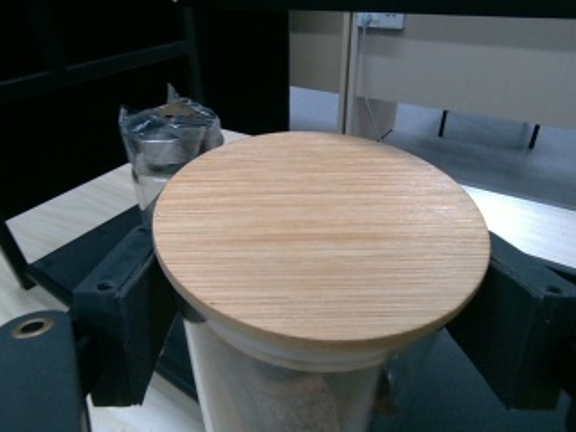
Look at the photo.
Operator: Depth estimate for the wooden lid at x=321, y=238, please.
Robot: roughly 0.063 meters
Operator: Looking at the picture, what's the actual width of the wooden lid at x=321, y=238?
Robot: roughly 0.053 meters
